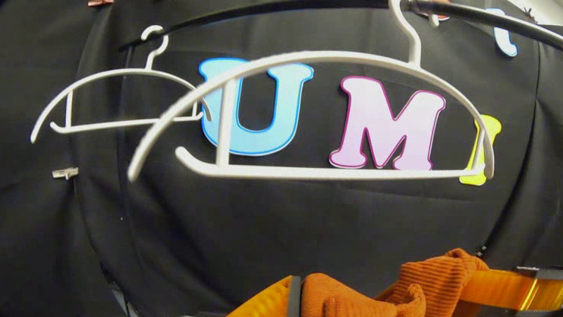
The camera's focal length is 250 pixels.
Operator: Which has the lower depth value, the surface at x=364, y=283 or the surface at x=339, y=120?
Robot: the surface at x=339, y=120
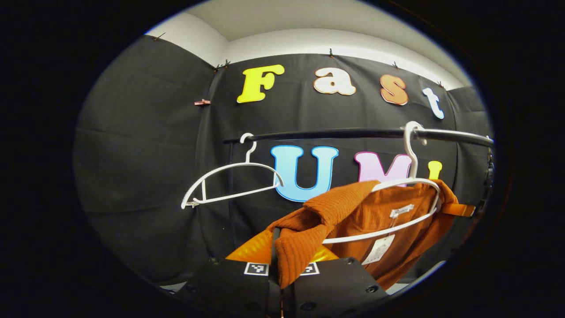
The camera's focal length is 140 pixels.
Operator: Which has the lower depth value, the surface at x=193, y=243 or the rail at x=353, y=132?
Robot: the rail at x=353, y=132
